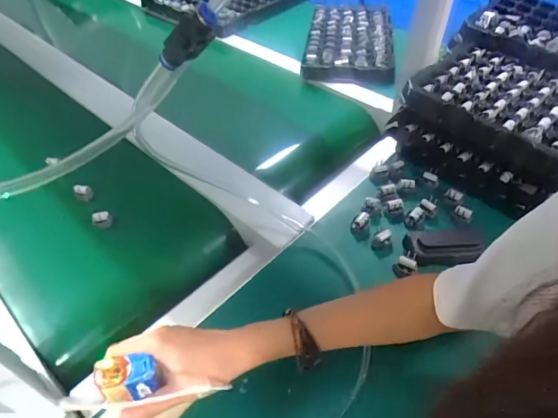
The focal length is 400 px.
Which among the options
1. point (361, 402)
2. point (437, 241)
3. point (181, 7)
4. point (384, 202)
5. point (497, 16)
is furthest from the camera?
point (181, 7)

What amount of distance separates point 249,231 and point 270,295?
117 millimetres

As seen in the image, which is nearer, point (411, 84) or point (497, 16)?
point (411, 84)

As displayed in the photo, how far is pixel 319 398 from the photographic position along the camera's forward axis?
425mm

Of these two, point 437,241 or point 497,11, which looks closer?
point 437,241

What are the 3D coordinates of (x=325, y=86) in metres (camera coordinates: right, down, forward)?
(0.098, -0.260, 0.849)

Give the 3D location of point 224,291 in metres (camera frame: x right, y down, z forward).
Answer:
(-0.078, 0.117, 0.570)

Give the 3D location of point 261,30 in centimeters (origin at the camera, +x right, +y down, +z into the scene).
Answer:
(-4.7, -48.6, 108.5)

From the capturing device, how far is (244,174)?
25.61 inches

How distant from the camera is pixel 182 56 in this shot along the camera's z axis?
255 mm

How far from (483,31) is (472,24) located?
28 mm

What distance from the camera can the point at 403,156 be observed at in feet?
2.19

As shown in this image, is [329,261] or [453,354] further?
[329,261]

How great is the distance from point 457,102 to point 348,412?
0.45 m

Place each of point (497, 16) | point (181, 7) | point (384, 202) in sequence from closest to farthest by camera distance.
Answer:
1. point (384, 202)
2. point (497, 16)
3. point (181, 7)

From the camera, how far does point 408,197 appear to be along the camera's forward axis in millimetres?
614

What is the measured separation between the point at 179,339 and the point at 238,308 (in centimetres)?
13.5

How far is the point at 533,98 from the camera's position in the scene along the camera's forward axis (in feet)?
1.91

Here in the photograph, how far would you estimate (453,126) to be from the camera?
590 mm

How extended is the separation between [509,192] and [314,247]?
28.9cm

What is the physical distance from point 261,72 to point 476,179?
507 mm

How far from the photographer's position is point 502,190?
0.57 m

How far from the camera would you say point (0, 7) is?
182.3 centimetres
